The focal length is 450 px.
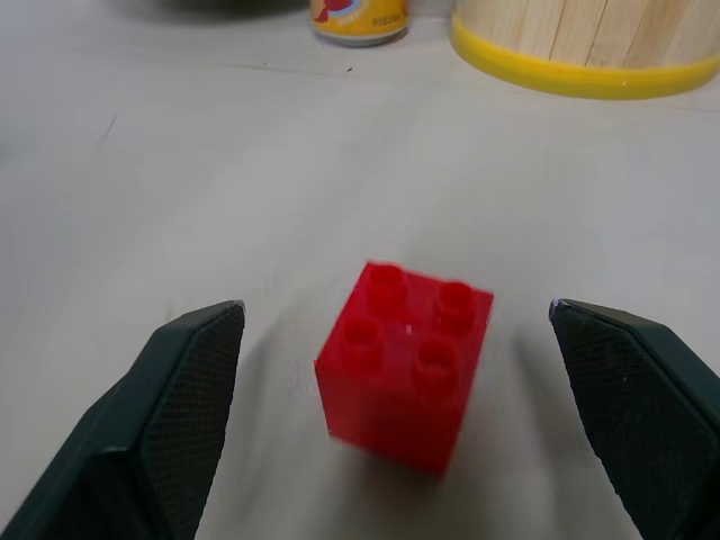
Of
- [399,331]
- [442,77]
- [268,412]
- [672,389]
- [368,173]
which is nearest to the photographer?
[672,389]

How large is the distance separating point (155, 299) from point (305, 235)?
0.053 metres

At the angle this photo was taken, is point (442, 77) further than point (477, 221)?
Yes

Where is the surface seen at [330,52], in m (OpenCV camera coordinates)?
(-0.014, -0.130, 0.266)

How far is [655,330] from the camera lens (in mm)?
75

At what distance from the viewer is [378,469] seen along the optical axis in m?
0.101

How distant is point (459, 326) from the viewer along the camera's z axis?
0.090 metres

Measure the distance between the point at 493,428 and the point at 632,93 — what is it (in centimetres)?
20.3

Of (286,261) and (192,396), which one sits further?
(286,261)

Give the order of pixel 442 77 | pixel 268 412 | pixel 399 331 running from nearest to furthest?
pixel 399 331 < pixel 268 412 < pixel 442 77

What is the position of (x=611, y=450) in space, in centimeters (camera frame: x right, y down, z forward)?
(4.5, 3.2, 7.7)

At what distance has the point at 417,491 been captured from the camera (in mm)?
98

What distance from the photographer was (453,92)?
22.9 centimetres

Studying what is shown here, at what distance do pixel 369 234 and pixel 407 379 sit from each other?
0.262 feet

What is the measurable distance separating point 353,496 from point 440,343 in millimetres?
41

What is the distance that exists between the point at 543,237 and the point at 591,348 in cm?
7.3

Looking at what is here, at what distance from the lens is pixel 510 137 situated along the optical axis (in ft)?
0.640

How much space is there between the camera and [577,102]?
220 millimetres

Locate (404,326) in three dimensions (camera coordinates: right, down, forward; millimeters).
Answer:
(10, 12, 91)

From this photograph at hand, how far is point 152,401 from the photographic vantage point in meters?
0.060

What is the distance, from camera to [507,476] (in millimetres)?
98

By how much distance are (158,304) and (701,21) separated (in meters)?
0.281

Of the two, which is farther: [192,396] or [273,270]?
[273,270]
